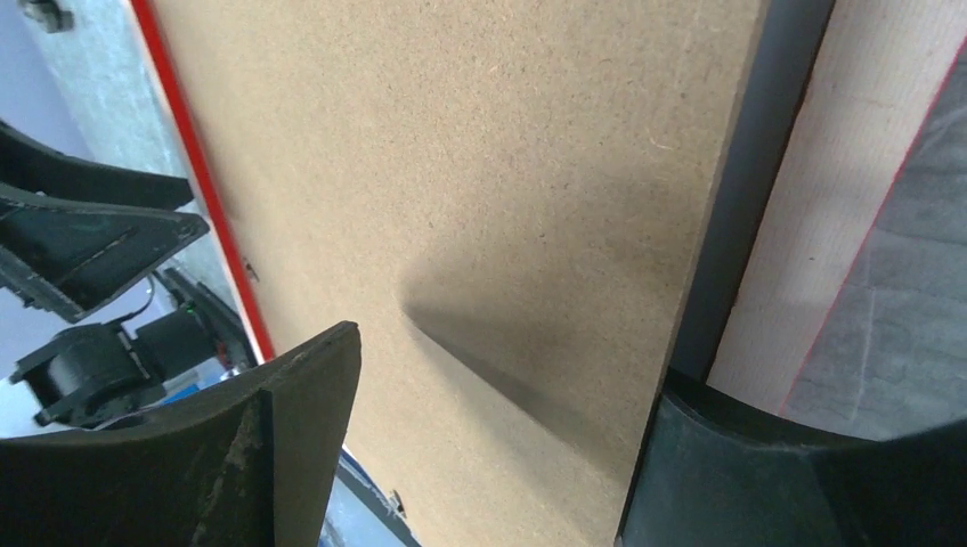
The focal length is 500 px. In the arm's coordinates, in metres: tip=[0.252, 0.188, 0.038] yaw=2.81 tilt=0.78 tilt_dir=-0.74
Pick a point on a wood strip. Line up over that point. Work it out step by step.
Wood strip: pixel (847, 181)
Spot straight below the gripper: (473, 333)
Gap right in the picture ≈ 0.073 m
Gap up in the picture ≈ 0.063 m
Picture right, in the arm's axes = (cos(yaw), sin(yaw)) = (cos(2.81), sin(2.81)) = (-0.946, 0.326)
Picture up, in the arm's axes = (-sin(yaw), cos(yaw)) = (-0.326, -0.946)
Move = gap right × picture right + gap up × picture up = 0.073 × (-0.946, 0.326) + 0.063 × (-0.326, -0.946) = (-0.090, -0.036) m
Goal = tip + move = (0.252, 0.188) + (-0.090, -0.036) = (0.162, 0.152) m
Distance to move = √((-0.090)² + (-0.036)²) = 0.097 m
Lined up already (within 0.02 m)? 0.097 ≥ 0.02, so no
